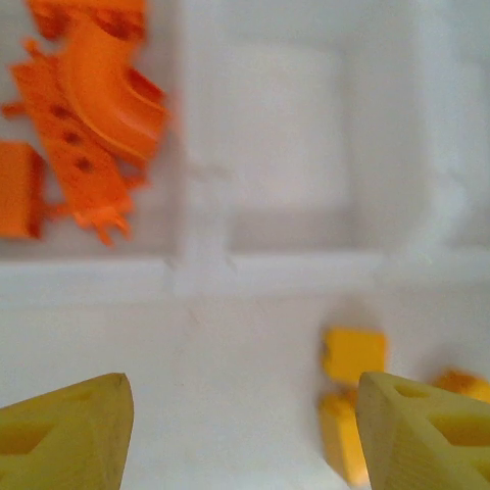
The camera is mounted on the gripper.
> Seen from the camera, does reaching the orange lego at pixel (x=10, y=191) from its right put the hand between the small square orange plastic brick at pixel (x=355, y=352) and the orange lego at pixel (x=10, y=191)?
A. no
B. yes
B
> If the two vertical halves of the frame changed places, would the small square orange plastic brick at pixel (x=355, y=352) be found to the left of the centre line?
A. no
B. yes
B
> Suppose the lens faces south horizontally: is the orange lego at pixel (x=10, y=191) more to the east or west of the image centre?
A. east
B. west
A
